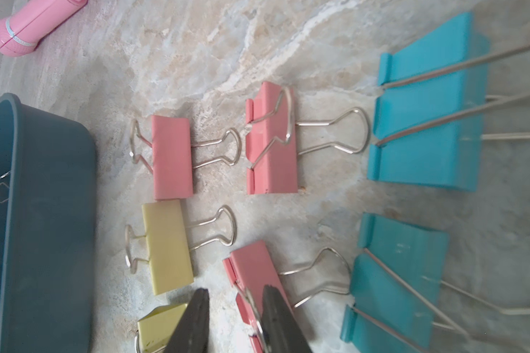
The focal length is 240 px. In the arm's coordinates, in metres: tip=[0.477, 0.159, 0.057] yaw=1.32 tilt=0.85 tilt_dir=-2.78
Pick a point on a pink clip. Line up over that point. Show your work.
Pink clip: at (259, 267)
Spot straight below the gripper: (258, 286)
Gap right in the image ≈ -0.003 m
Gap up in the image ≈ 0.007 m
Image right, in the arm's axes = (cos(yaw), sin(yaw)) = (cos(1.32), sin(1.32)) = (0.248, 0.969)
Image up, in the arm's axes = (-sin(yaw), cos(yaw)) = (-0.969, 0.248)
Move = gap right × image right + gap up × image up = -0.003 × (0.248, 0.969) + 0.007 × (-0.969, 0.248) = (-0.008, -0.001) m
Target = tip + move = (0.477, 0.159) + (-0.008, -0.001) = (0.469, 0.158) m
Length of the move = √((-0.008)² + (-0.001)²) = 0.008 m
Lined up already (within 0.02 m)? 0.008 < 0.02, so yes
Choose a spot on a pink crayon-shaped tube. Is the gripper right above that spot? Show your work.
Pink crayon-shaped tube: at (45, 9)
Spot straight below the gripper: (258, 286)
Gap right in the image ≈ -0.270 m
Gap up in the image ≈ 0.250 m
Image right, in the arm's axes = (cos(yaw), sin(yaw)) = (cos(1.32), sin(1.32)) = (0.248, 0.969)
Image up, in the arm's axes = (-sin(yaw), cos(yaw)) = (-0.969, 0.248)
Move = gap right × image right + gap up × image up = -0.270 × (0.248, 0.969) + 0.250 × (-0.969, 0.248) = (-0.309, -0.200) m
Target = tip + move = (0.477, 0.159) + (-0.309, -0.200) = (0.168, -0.041) m
Length of the move = √((-0.309)² + (-0.200)²) = 0.368 m
Lined up (within 0.02 m)? 0.368 ≥ 0.02, so no
